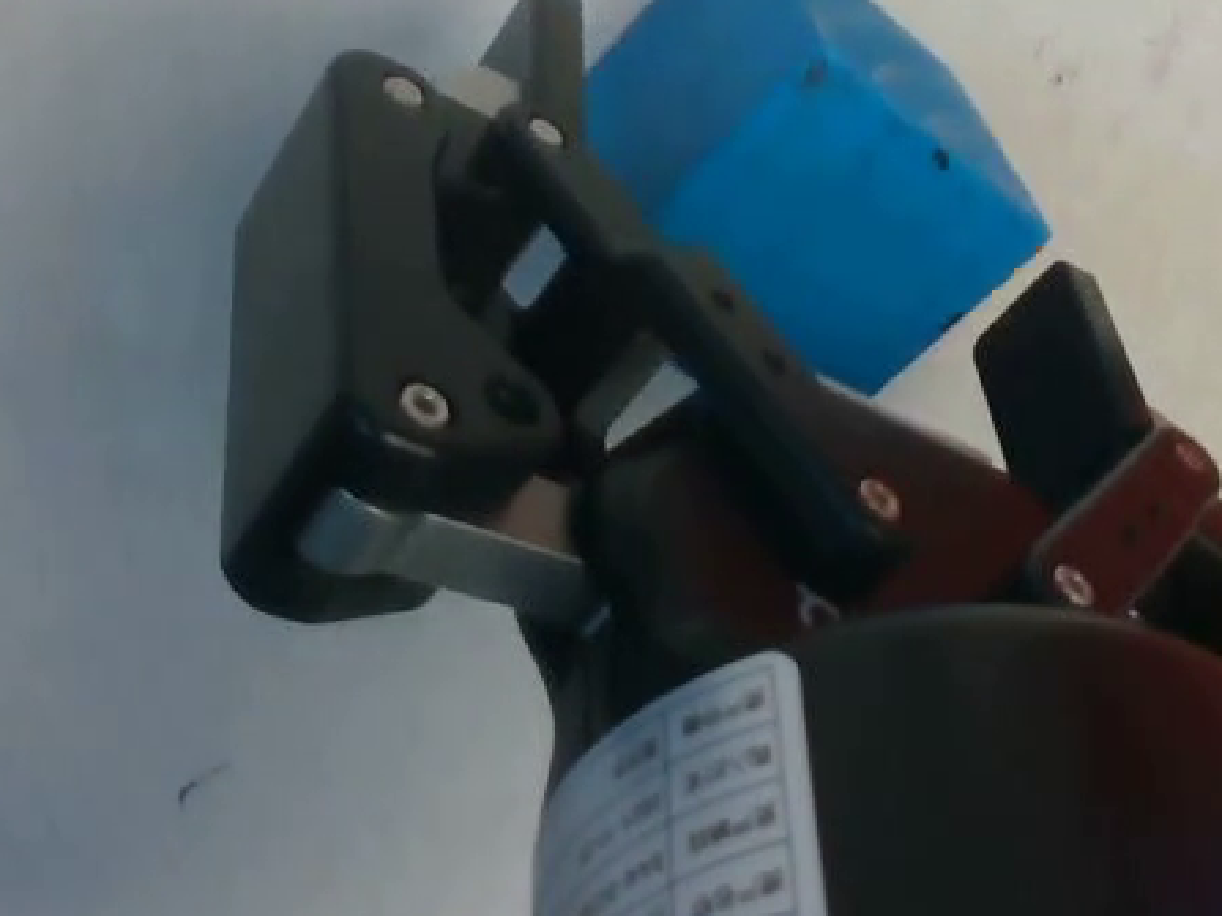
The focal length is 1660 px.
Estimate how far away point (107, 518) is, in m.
0.319
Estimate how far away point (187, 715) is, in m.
0.353
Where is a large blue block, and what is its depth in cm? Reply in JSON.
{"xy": [769, 116], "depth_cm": 22.3}
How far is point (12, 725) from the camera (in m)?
0.351
